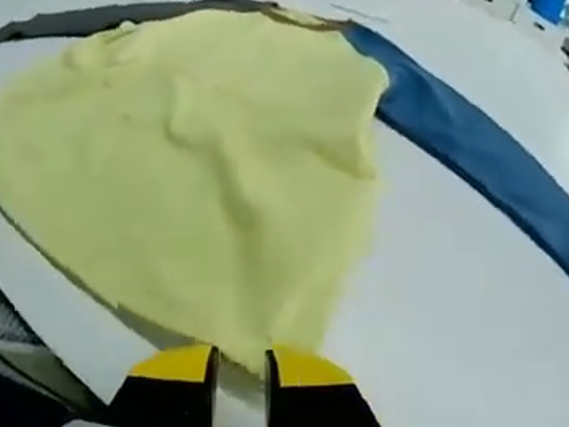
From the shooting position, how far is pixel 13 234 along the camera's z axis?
160 millimetres

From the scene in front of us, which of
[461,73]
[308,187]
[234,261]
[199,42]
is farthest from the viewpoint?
[461,73]

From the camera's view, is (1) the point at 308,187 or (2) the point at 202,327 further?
(1) the point at 308,187

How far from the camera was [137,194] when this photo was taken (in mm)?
185

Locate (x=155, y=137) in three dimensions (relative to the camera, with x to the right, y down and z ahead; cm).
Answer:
(-8.6, -5.1, 21.3)

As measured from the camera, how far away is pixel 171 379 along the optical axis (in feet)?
0.27

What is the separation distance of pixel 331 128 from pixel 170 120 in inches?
4.48

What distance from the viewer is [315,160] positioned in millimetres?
211

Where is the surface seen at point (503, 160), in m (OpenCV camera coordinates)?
(0.195, -0.041, 0.254)

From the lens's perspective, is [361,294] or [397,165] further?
[397,165]

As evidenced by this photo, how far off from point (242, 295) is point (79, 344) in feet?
0.27

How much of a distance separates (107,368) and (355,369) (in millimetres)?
112

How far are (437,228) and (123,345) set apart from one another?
18.0 cm

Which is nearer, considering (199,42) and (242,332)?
(242,332)

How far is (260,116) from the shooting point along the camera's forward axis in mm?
233

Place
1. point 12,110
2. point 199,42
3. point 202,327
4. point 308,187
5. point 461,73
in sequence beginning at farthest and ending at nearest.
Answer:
point 461,73, point 199,42, point 12,110, point 308,187, point 202,327

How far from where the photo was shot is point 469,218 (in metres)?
0.20

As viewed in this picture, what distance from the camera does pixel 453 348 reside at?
0.488 feet

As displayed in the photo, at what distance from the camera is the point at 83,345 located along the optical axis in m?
0.13

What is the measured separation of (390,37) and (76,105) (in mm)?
399

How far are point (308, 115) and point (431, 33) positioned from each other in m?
0.39

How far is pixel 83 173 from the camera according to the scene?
191 mm

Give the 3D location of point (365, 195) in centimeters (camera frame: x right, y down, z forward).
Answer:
(4.8, -1.0, 19.8)
